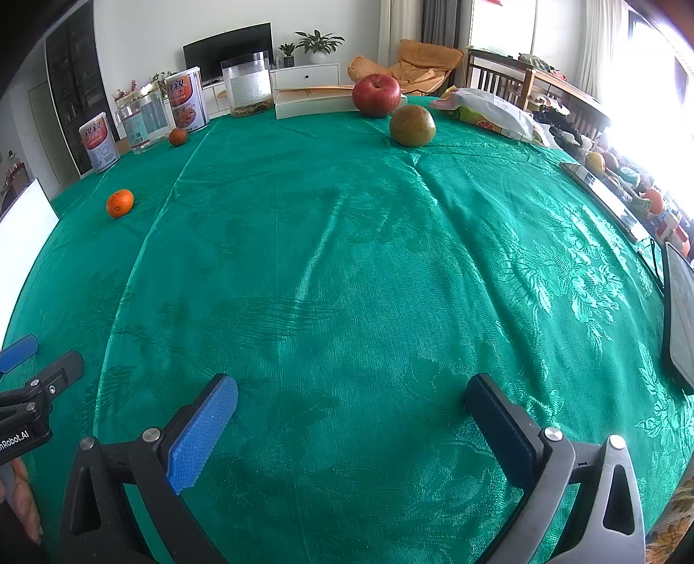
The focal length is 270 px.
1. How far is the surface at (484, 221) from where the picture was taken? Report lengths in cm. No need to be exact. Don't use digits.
Eighteen centimetres.
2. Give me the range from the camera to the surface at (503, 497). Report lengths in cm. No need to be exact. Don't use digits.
Seven centimetres.
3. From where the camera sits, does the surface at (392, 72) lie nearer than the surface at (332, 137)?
Nope.
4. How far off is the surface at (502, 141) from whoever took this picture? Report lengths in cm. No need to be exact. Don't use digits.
Thirty centimetres.
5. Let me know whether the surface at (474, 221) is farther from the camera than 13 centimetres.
Yep.
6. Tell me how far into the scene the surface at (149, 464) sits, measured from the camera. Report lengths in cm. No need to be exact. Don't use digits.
Five centimetres.
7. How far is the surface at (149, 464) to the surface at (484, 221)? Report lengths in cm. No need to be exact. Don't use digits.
Twenty-two centimetres.
